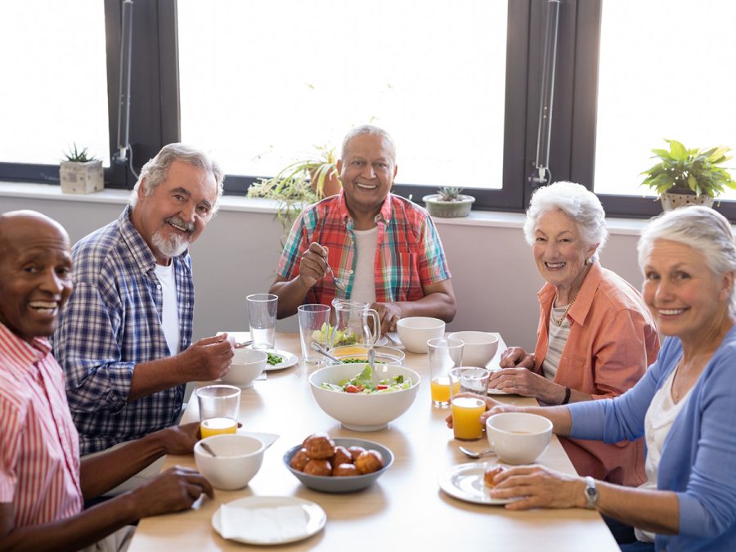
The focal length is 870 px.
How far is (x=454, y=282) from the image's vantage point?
3.66 m

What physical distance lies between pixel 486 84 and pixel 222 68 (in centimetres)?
119

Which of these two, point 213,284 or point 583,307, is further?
point 213,284

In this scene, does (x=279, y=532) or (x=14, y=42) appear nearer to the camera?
(x=279, y=532)

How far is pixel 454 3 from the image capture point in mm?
3658

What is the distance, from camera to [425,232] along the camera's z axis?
3.26 metres

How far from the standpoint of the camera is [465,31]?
3.68 metres

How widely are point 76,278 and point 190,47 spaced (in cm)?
202

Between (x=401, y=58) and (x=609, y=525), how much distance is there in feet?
7.46

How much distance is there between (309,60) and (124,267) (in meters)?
1.80

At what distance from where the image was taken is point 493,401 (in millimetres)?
2025

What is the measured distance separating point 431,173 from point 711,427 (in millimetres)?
2391

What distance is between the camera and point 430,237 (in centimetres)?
327

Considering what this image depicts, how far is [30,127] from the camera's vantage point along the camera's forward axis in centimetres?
420

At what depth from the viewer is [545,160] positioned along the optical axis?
368 cm

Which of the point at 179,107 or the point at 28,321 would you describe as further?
the point at 179,107

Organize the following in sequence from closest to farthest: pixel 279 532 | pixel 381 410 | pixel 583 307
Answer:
pixel 279 532, pixel 381 410, pixel 583 307

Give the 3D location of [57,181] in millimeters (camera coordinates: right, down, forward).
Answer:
(-1493, -456, 4199)

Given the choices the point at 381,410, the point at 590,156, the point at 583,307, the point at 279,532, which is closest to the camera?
the point at 279,532

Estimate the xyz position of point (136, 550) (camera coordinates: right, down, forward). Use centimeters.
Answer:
(-38, 45, 144)

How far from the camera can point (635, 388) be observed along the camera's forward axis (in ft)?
6.79

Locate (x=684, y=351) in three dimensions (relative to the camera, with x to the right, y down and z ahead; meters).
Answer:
(0.69, 0.16, 1.89)

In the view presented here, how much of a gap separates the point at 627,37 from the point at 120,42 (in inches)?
87.4
